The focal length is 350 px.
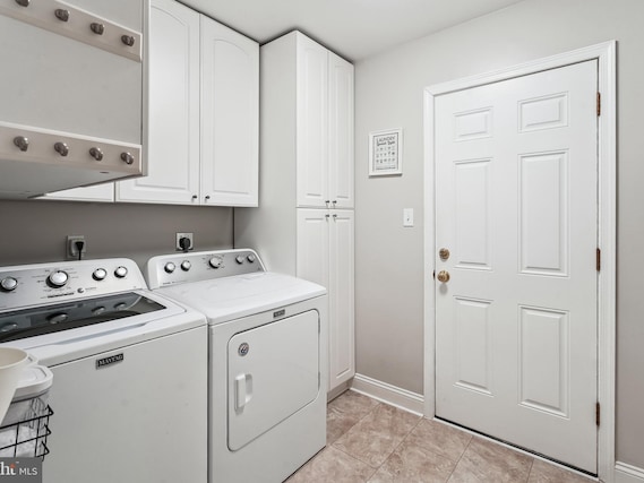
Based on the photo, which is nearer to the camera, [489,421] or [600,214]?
[600,214]

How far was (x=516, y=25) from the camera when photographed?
1.87m

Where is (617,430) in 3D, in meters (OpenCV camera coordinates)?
(1.43, 0.91, 1.65)

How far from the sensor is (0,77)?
59 centimetres

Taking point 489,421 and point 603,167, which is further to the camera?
point 489,421

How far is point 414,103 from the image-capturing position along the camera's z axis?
2249 mm

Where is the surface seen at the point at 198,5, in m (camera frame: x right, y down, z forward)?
(-0.67, -1.28, 1.88)

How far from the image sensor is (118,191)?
1.67 meters

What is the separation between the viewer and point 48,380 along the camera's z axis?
22.1 inches

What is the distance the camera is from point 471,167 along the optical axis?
80.6 inches

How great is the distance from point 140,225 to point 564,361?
7.95 ft

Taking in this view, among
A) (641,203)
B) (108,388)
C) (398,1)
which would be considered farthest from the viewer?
(398,1)

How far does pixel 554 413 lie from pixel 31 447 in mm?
2193

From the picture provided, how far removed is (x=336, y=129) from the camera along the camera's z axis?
2405 millimetres

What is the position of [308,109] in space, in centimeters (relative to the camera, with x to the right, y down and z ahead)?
(-9, -84, 218)

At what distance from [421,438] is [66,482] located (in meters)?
1.74

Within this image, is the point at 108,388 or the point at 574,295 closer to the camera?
the point at 108,388

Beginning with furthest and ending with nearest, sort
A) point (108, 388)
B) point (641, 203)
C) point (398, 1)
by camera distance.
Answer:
point (398, 1) > point (641, 203) > point (108, 388)

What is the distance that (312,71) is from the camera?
2.21m

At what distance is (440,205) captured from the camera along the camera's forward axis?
7.12ft

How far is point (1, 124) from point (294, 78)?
175cm

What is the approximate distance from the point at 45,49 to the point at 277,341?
1309 millimetres

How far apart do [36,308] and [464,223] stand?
214 centimetres
